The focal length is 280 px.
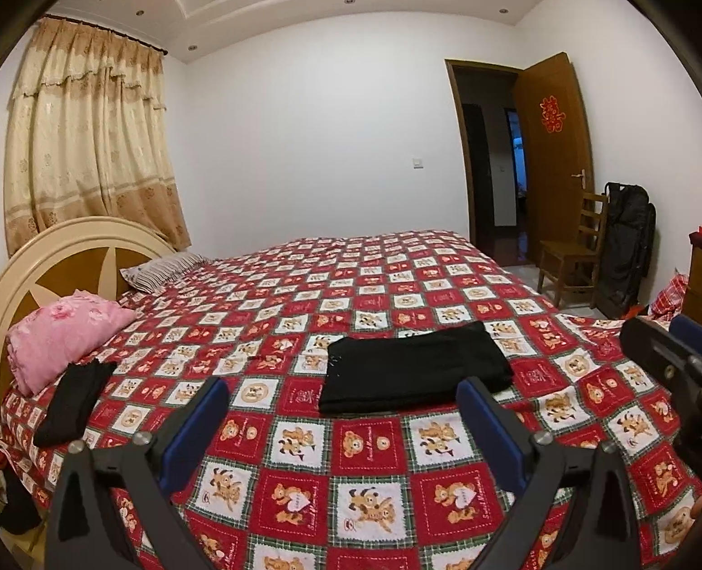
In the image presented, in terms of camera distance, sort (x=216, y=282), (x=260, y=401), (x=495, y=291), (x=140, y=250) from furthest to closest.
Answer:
(x=140, y=250) > (x=216, y=282) > (x=495, y=291) > (x=260, y=401)

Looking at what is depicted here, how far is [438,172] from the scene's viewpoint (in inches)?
96.09

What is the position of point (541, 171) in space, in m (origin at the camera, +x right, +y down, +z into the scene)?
(2.046, -1.247, 2.282)

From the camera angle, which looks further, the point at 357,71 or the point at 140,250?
the point at 357,71

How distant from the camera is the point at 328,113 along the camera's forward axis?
228.0 centimetres

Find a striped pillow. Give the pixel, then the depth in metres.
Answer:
(163,269), 1.367 metres

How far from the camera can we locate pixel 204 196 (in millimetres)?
2453

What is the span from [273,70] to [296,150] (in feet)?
3.204

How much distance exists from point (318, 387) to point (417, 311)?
31.7 centimetres

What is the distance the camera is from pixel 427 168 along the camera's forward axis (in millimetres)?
2433

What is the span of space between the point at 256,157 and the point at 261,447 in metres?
2.659

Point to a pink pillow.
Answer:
(65,340)

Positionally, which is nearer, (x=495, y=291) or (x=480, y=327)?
(x=480, y=327)

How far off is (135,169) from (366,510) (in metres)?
2.362

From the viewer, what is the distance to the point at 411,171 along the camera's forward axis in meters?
2.446

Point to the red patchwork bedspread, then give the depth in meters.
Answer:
(349, 467), 0.279 meters

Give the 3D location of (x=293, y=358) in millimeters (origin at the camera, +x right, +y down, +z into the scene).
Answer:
(-111, 143, 520)

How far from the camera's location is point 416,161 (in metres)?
2.415

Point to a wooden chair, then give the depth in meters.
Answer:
[571, 253], 1.507 meters

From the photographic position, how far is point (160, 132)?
1650mm

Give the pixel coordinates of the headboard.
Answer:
(56, 258)

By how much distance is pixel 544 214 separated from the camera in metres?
2.337
